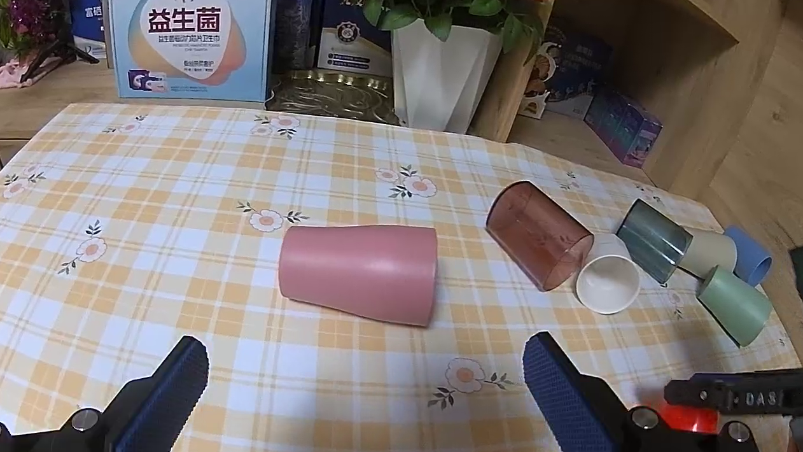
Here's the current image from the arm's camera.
If I put my fingers on the left side of the red cup at column 541, row 236, from the camera's view, are they between the red cup at column 541, row 236 and the pink cup at column 378, row 271?
Answer: Yes
Someone facing the camera is told to glance toward the white cup at column 607, row 285. With 12 o'clock straight ahead, should they glance nearer 9 o'clock or 3 o'clock?
Answer: 9 o'clock
A person stands in front of the camera, facing it. Which of their hands, right or left, is nearer to the red cup at column 541, row 236?
Answer: Left
Suppose the image is cut in two down the middle and only the left piece is saved. Is the white cup at column 607, row 285 in the saved piece?
Answer: No
